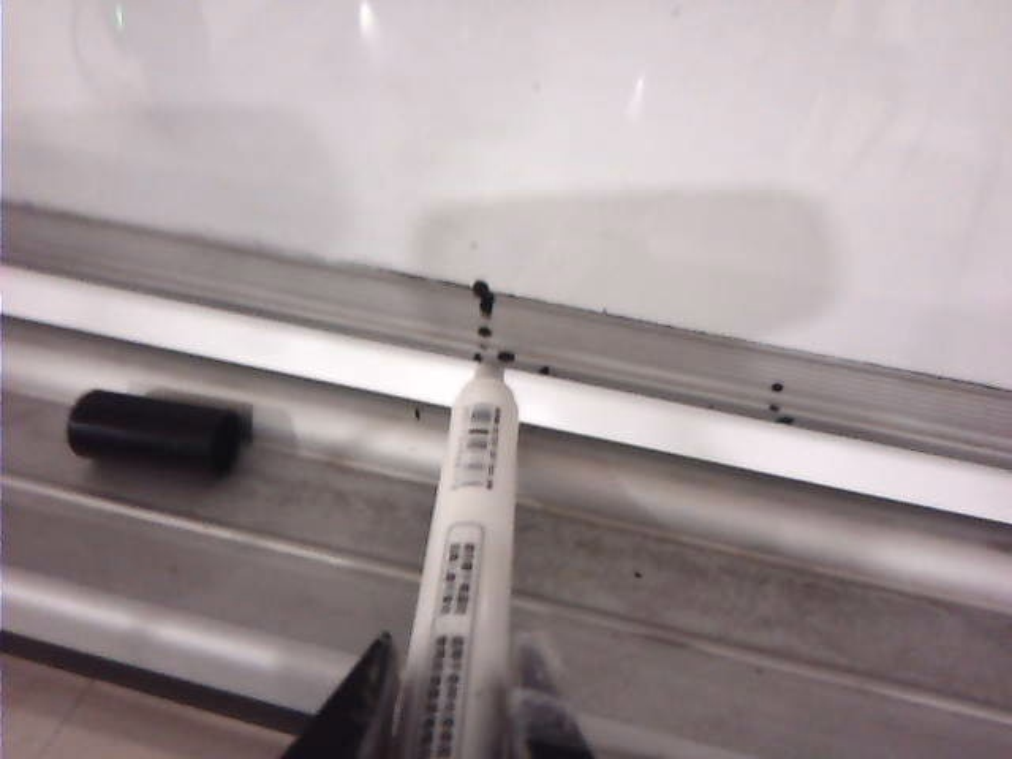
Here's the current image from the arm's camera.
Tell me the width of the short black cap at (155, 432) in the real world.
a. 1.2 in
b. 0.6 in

b.

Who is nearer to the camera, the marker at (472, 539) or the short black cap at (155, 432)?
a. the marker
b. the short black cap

a.

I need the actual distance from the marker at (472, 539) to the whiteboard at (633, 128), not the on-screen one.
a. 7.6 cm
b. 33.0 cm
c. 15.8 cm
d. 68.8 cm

a.

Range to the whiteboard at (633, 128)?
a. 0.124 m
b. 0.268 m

a.

